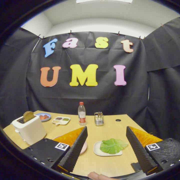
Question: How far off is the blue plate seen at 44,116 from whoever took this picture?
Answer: 28.2 in, roughly.

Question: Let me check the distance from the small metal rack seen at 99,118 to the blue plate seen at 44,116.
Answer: Close to 23.1 in.

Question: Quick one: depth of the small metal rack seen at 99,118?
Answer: Around 24.9 in.

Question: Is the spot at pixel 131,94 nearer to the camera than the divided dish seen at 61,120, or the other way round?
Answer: The divided dish seen at 61,120 is closest.

